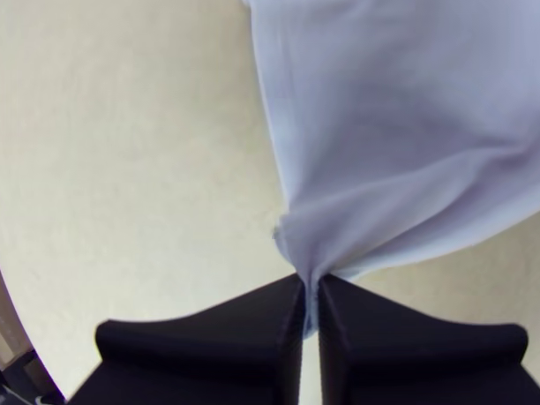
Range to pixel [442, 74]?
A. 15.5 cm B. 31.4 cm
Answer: A
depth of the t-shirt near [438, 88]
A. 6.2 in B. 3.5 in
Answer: A
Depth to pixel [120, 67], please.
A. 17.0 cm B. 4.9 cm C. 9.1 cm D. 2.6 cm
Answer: A
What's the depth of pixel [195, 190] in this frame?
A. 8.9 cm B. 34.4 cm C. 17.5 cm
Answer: C
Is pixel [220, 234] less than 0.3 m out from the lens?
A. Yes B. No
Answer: A
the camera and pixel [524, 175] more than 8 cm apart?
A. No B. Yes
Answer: B
